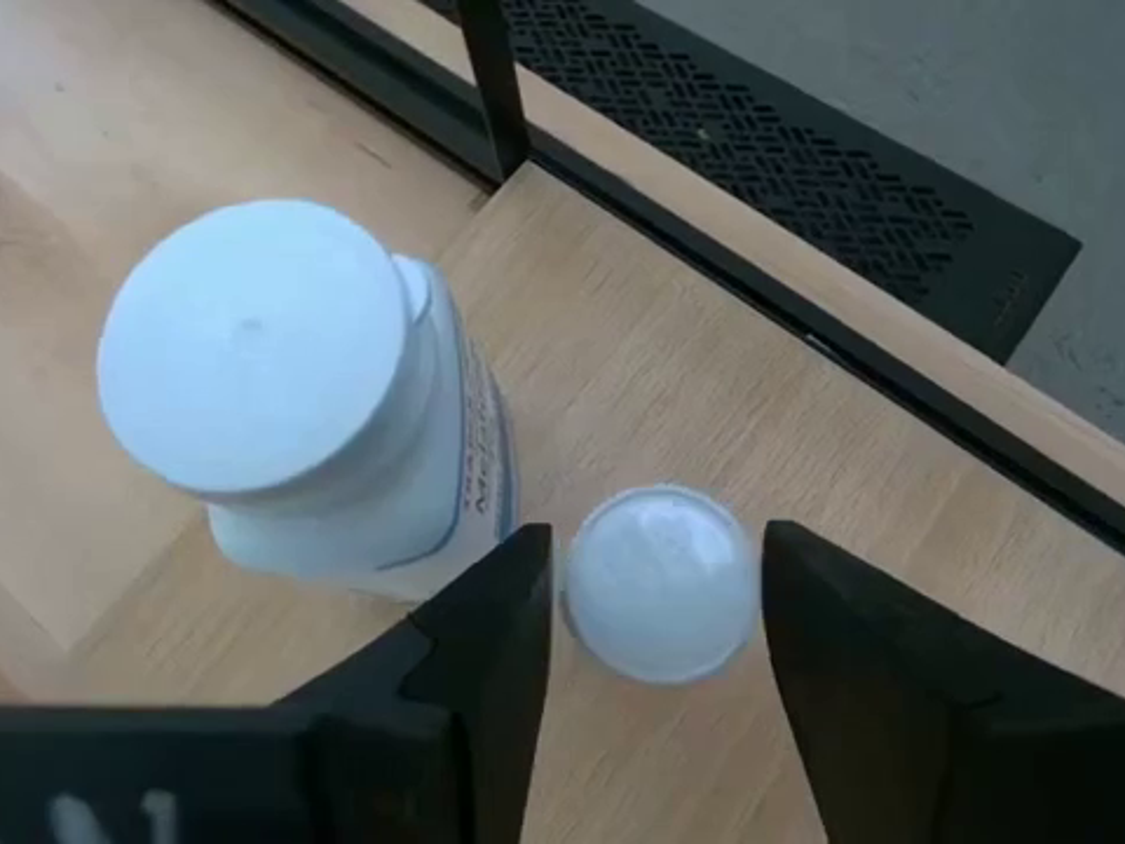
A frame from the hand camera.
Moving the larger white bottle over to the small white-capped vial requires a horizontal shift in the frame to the right.
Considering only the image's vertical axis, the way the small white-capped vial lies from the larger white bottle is down.
